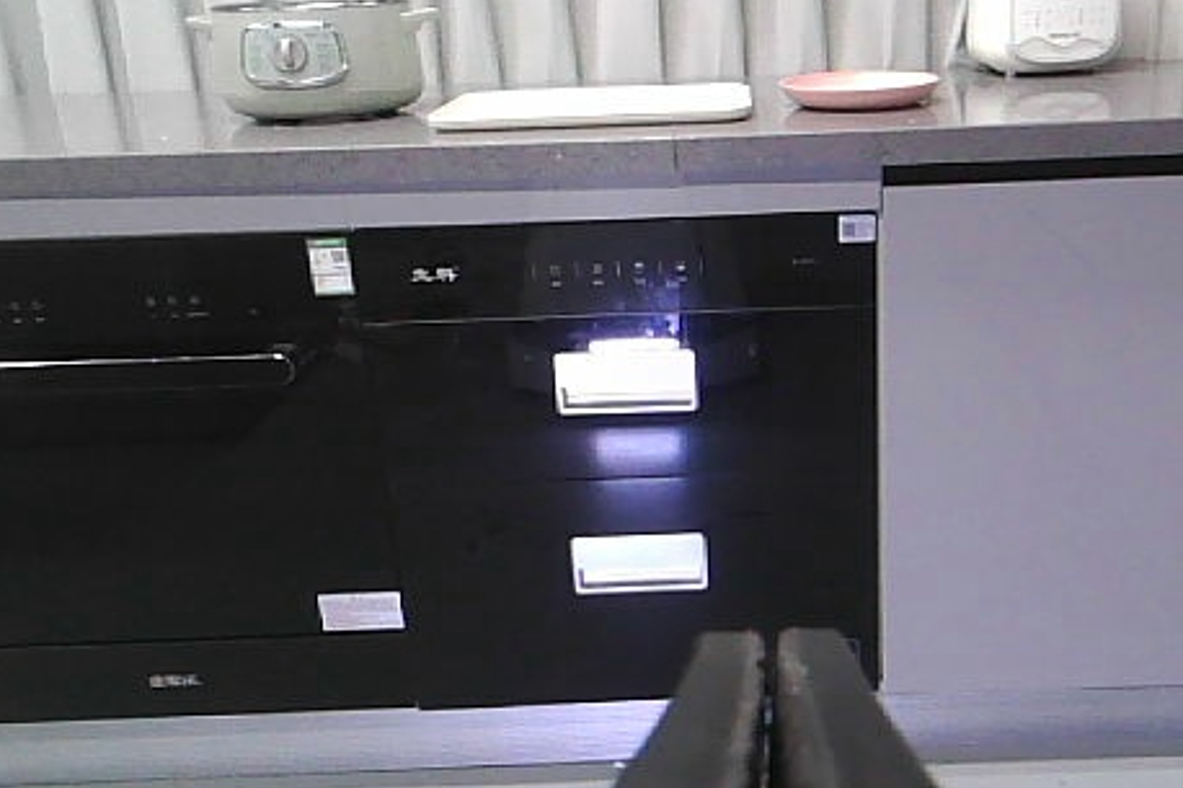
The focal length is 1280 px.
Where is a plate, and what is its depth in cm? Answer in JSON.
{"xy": [827, 91], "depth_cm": 150.4}
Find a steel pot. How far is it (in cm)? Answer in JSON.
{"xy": [288, 58], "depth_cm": 150.2}
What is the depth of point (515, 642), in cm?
160.9
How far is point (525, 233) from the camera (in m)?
1.421
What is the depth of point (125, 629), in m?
1.582
